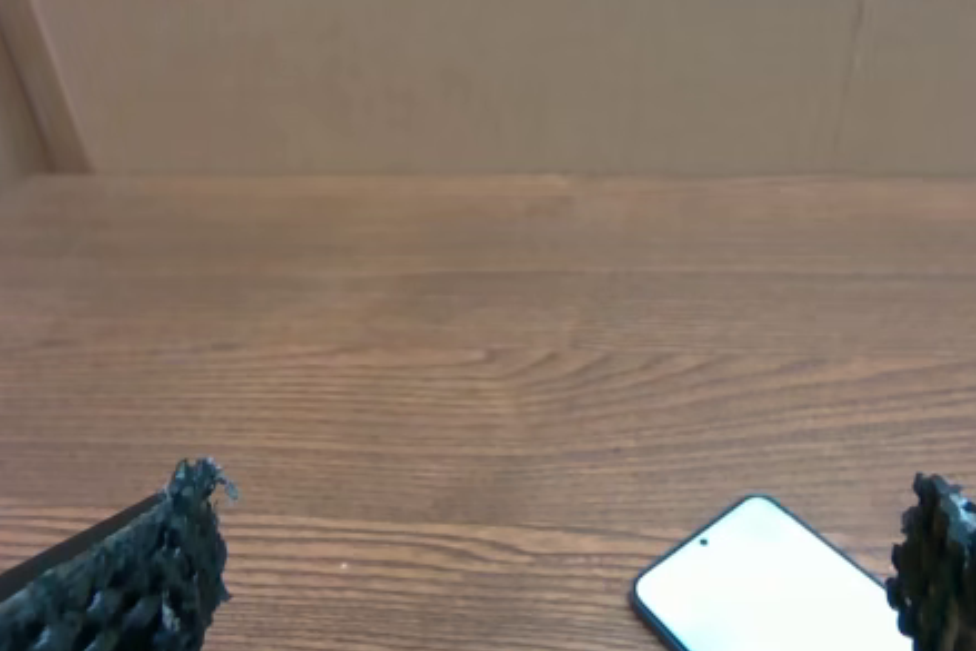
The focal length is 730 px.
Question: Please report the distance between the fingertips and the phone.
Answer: The phone lies roughly 19.9 cm from the fingertips.

